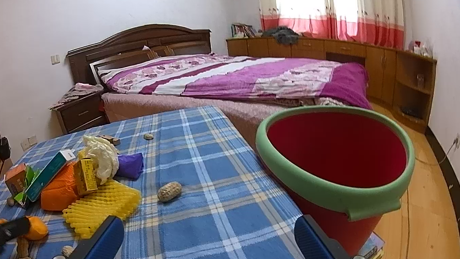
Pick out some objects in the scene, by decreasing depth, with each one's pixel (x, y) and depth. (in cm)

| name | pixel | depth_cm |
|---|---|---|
| bed | [144, 70] | 181.9 |
| red trash bin | [345, 168] | 36.2 |
| purple packet | [131, 166] | 26.9 |
| crumpled white plastic bag | [104, 155] | 23.6 |
| orange plastic packet | [62, 192] | 21.5 |
| small yellow box | [85, 177] | 21.5 |
| teal box | [33, 192] | 21.4 |
| yellow foam net | [85, 215] | 19.0 |

